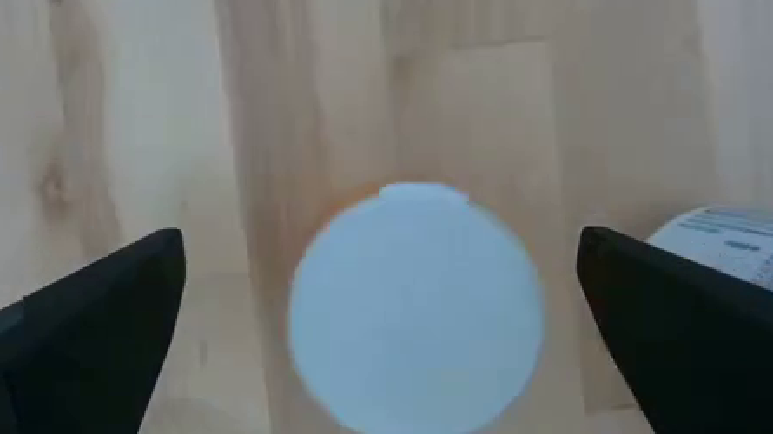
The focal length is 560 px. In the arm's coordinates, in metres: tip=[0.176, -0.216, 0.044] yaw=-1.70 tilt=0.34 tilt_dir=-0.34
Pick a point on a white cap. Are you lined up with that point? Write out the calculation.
White cap: at (417, 320)
Spot straight below the gripper: (386, 256)
Gap right in the picture ≈ 0.004 m
Gap up in the picture ≈ -0.010 m
Picture right, in the arm's axes = (cos(yaw), sin(yaw)) = (cos(-1.70), sin(-1.70)) = (-0.129, -0.992)
Picture up, in the arm's axes = (-sin(yaw), cos(yaw)) = (0.992, -0.129)
Move = gap right · picture right + gap up · picture up = 0.004 · (-0.129, -0.992) + (-0.010) · (0.992, -0.129) = (-0.010, -0.003) m
New position = tip + move = (0.176, -0.216) + (-0.010, -0.003) = (0.166, -0.219) m
Length of the move = √((-0.010)² + (-0.003)²) = 0.010 m
Lined up (within 0.02 m)? 0.010 < 0.02, so yes
